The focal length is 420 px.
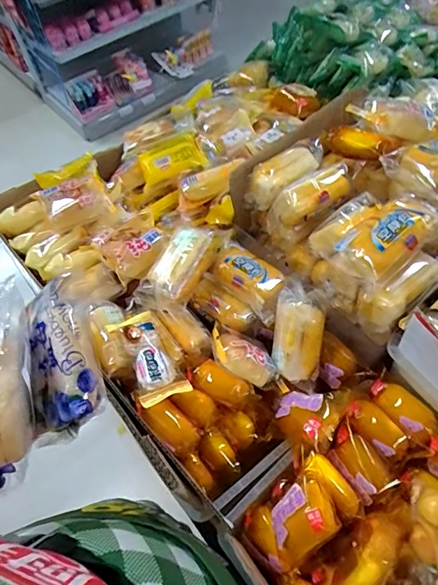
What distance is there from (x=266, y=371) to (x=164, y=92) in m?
2.086

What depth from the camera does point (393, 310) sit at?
0.491 meters

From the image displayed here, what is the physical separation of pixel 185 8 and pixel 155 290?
204.6 centimetres

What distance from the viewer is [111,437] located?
4.263 feet

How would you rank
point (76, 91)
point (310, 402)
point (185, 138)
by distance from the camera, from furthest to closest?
point (76, 91)
point (185, 138)
point (310, 402)

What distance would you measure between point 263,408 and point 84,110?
6.413ft

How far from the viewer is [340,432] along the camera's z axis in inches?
20.38

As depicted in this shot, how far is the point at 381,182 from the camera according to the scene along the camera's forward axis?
61.8 centimetres

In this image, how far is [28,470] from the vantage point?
1245 millimetres

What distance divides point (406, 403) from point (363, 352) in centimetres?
9.1

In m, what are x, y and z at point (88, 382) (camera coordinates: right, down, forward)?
(-0.096, 0.066, 0.308)

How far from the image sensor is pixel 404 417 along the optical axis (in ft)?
1.713

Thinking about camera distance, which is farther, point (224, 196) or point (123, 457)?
point (123, 457)

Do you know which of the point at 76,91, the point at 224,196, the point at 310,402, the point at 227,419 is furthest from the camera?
the point at 76,91

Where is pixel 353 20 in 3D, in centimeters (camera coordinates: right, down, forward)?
(22.6, -45.5, 70.3)

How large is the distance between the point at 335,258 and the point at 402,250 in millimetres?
78

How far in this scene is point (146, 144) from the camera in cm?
75.7

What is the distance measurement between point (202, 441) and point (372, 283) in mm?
306

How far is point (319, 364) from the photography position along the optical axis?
55.4 centimetres

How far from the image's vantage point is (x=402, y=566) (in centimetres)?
45.5

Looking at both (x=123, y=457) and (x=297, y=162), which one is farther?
(x=123, y=457)

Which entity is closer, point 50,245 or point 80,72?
point 50,245

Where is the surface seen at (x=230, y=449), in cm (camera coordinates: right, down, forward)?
(1.6, 21.5, 57.5)
